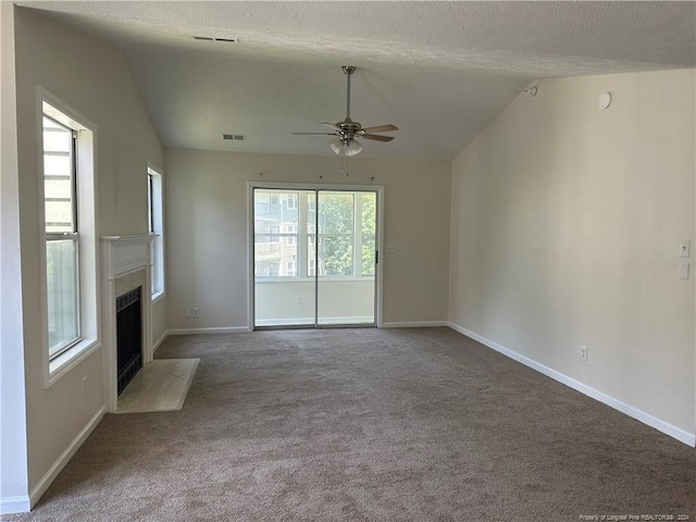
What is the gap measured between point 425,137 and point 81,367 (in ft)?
14.7

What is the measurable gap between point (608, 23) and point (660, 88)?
1.37 meters

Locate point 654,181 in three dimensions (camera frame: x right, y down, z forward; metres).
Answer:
(2.18, -0.57, 3.05)

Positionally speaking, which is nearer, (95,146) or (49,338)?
(49,338)

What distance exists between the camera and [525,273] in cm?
452

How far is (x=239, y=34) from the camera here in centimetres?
242

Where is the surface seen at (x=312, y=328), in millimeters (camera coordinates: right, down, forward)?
(-503, 968, 6105)

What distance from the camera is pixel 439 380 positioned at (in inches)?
158

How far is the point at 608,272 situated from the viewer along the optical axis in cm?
345

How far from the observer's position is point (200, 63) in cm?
391

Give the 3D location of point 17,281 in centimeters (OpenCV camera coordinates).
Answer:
(-157, 10, 204)

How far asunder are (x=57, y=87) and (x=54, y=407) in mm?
1788

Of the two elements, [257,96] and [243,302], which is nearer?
[257,96]

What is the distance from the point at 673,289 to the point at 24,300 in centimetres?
386

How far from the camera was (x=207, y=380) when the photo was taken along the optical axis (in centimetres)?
395

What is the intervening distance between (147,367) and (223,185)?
252 centimetres

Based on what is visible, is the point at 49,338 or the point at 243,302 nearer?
the point at 49,338

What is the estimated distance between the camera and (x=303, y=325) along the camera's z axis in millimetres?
6254

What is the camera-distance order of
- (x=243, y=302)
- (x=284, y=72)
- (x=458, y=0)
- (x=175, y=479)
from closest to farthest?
(x=458, y=0), (x=175, y=479), (x=284, y=72), (x=243, y=302)

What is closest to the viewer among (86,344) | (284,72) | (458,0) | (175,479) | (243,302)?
(458,0)

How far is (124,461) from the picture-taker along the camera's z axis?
254cm

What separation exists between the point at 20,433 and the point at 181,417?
118cm

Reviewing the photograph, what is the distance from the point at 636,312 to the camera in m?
3.20
